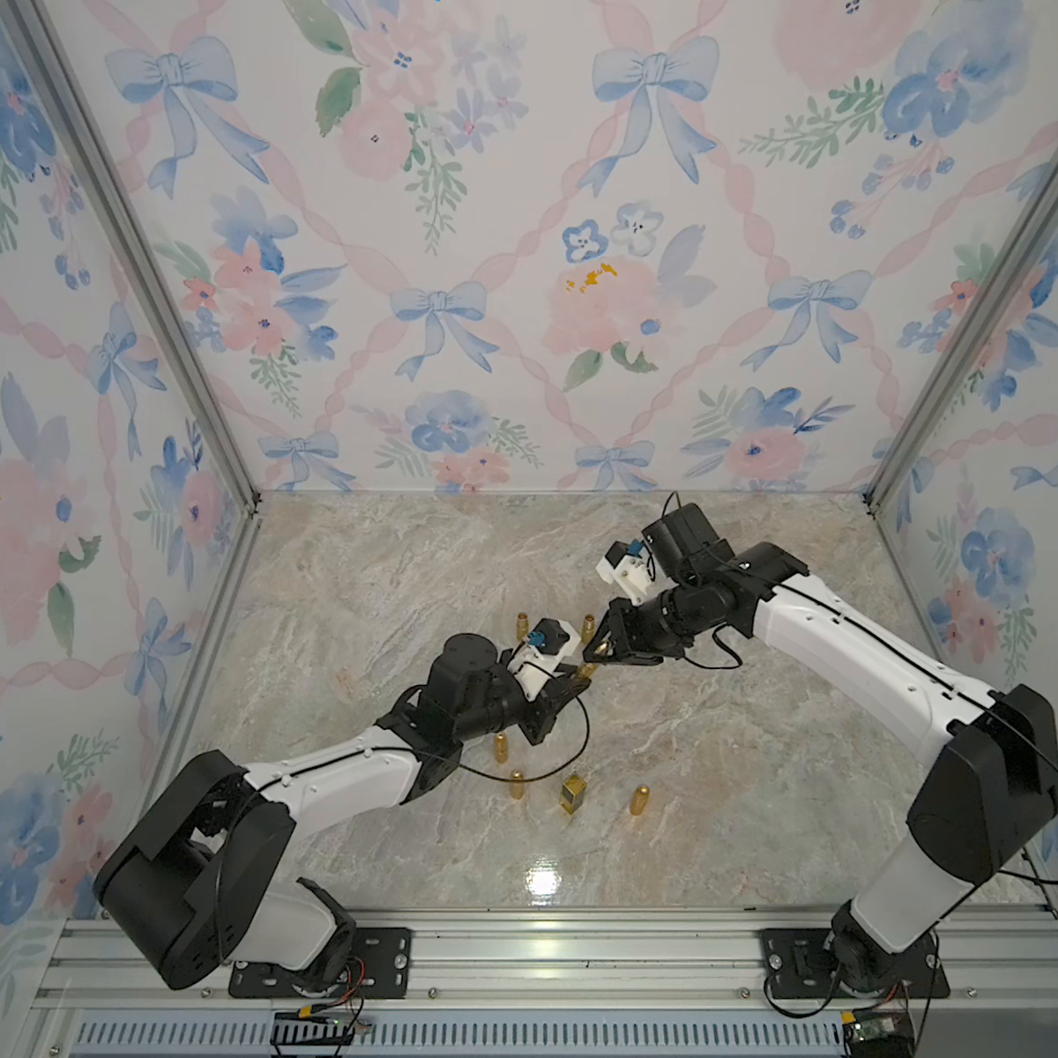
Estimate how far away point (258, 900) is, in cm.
46.1
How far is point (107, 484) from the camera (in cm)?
85.4
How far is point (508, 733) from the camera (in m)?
0.941
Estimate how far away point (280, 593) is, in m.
1.094
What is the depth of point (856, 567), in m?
1.132
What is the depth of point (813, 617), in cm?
55.4
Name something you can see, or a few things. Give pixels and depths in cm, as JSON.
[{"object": "gold square lipstick", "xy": [573, 790], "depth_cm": 82.5}]
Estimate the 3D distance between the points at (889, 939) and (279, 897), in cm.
56.7
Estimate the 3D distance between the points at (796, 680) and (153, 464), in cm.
101.6
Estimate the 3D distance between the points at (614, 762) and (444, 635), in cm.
32.8
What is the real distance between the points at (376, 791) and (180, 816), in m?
0.169
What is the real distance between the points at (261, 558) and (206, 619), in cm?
13.5
